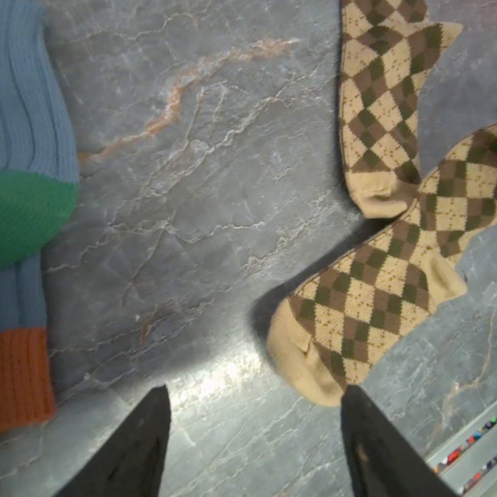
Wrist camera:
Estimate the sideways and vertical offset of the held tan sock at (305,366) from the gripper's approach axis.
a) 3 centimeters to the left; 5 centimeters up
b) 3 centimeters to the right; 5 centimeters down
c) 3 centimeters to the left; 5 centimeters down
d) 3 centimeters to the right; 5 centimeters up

b)

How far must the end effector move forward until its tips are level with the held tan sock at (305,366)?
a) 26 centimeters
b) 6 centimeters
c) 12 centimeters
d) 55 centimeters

b)

